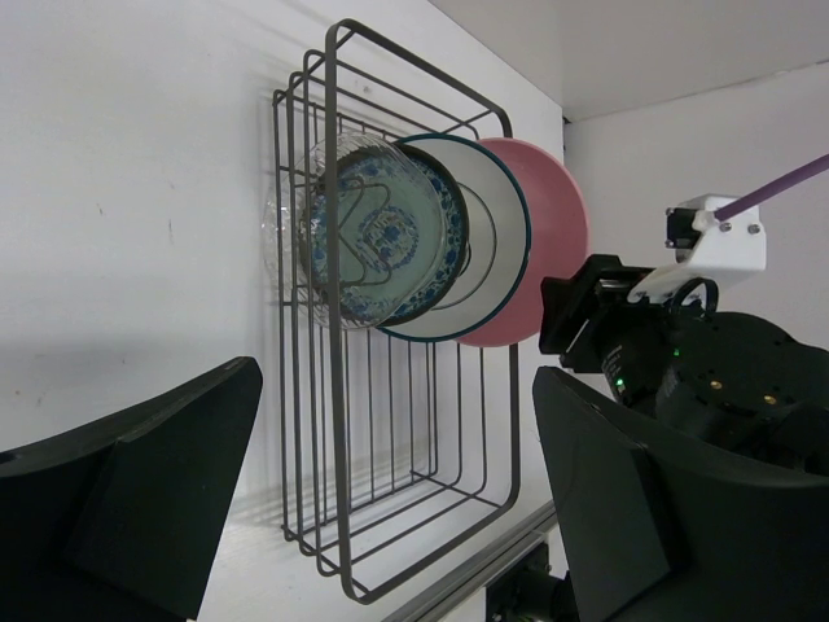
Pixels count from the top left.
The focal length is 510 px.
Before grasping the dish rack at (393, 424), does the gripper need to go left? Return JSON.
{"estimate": true}

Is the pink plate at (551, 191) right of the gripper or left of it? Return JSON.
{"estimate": "right"}

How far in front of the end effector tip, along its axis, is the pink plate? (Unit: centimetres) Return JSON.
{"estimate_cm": 30.1}

